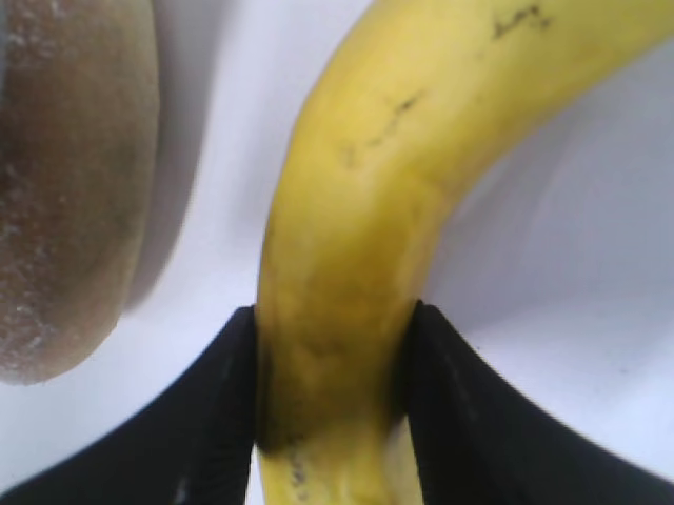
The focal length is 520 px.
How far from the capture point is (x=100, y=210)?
0.366 feet

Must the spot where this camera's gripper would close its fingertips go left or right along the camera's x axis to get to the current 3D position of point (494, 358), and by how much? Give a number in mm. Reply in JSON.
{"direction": "right", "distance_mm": 40}

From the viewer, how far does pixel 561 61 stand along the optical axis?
0.245 ft

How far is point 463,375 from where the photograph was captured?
87 mm

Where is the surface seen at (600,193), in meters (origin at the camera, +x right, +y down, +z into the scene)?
(0.056, -0.009, 0.112)

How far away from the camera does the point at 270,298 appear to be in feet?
0.320

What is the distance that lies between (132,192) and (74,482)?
0.243ft

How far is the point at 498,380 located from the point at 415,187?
0.035 metres

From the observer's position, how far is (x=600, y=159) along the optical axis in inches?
4.34

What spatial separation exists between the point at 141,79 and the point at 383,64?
0.063 meters

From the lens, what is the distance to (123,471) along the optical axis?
6.2 cm

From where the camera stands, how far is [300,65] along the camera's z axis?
125 mm

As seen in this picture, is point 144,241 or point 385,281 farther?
point 144,241

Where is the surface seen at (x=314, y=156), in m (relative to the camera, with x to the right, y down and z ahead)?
(-0.004, -0.013, 0.087)

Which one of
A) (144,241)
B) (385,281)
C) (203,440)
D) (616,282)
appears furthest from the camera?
(144,241)

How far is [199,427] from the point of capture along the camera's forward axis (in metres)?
0.072

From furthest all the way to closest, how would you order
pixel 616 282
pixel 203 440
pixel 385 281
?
pixel 616 282 → pixel 385 281 → pixel 203 440

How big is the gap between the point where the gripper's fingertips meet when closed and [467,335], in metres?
0.035

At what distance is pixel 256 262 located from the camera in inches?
5.69

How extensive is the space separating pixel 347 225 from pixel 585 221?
6.0cm

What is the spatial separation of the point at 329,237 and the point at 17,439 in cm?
18.4

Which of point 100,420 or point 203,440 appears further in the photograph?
point 100,420

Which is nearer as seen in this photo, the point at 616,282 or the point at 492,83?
the point at 492,83

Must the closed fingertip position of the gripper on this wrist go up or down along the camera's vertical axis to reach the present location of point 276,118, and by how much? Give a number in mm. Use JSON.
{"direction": "up", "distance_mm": 54}

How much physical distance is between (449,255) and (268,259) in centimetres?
5.0

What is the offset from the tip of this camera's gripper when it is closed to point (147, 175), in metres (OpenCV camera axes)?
(-0.045, -0.039, 0.005)

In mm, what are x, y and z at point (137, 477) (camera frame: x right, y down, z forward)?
(-23, 28, 60)
